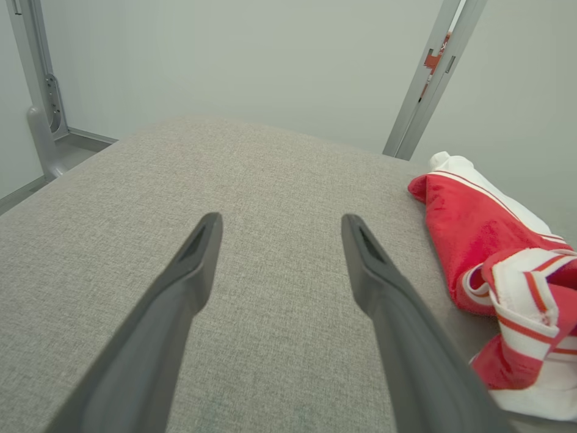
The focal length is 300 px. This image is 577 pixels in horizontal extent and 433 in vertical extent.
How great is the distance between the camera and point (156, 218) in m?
0.25

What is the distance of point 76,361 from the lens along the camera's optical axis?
6.36 inches

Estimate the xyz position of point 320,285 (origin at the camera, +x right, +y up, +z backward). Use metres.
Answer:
(0.024, -0.051, -0.227)

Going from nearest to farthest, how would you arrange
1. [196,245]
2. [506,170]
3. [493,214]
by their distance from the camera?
[196,245] < [493,214] < [506,170]

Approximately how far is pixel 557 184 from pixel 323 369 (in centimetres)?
86.2

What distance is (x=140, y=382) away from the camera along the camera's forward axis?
0.184 feet

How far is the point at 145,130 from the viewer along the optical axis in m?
0.41

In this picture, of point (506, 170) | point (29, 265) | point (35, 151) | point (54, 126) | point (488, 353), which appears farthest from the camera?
point (54, 126)

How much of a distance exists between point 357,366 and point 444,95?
681 millimetres

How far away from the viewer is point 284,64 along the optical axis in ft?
2.27

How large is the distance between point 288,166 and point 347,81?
44.2cm

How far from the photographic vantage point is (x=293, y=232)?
0.27m

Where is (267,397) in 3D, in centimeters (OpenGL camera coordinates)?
(-1.2, -10.1, -16.8)

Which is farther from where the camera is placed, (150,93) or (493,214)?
(150,93)

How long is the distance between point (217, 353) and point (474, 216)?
24.6cm

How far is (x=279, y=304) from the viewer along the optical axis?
0.21 metres

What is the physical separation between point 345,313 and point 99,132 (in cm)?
97.7

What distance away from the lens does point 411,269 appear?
10.09 inches

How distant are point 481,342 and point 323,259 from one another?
124 mm

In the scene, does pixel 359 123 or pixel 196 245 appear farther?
pixel 359 123

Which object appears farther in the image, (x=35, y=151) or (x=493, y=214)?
(x=35, y=151)

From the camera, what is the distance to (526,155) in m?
0.72

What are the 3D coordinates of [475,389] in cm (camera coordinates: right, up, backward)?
(3.5, -3.2, -5.7)
